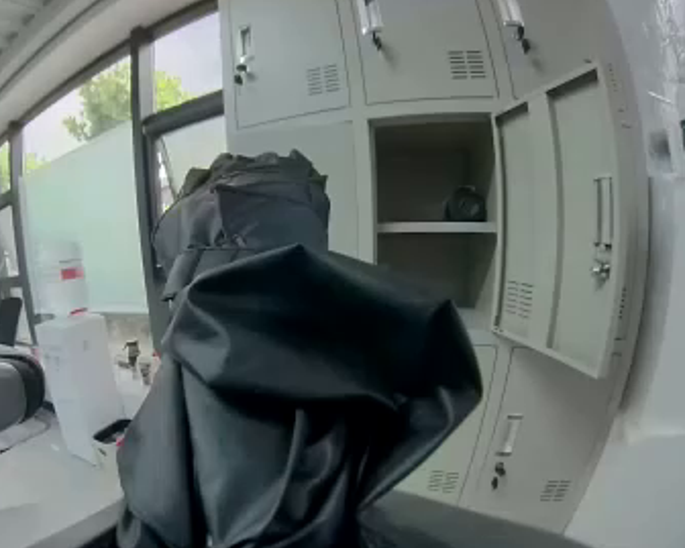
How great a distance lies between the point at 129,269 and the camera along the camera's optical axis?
5.297 ft

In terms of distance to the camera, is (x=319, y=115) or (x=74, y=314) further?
(x=74, y=314)

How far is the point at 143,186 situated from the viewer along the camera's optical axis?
4.804 feet

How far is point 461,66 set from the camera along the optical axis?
1.924 feet

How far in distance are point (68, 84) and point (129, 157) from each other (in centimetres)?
105.1

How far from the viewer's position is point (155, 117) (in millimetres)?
1458

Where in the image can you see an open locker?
(433, 233)

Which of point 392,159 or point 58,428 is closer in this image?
point 392,159

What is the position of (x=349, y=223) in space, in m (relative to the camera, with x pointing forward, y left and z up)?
(0.650, -0.016, 0.104)

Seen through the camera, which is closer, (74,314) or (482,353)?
(482,353)

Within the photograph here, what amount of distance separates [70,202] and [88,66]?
1.04 meters

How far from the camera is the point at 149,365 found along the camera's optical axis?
1406 millimetres

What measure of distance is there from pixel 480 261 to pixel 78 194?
2389 millimetres

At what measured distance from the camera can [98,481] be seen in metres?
0.99

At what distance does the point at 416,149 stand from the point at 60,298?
164.5cm

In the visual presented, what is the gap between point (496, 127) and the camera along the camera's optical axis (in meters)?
0.59

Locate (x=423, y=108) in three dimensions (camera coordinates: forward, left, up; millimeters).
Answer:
(609, -170, 325)

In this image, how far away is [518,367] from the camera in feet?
2.02
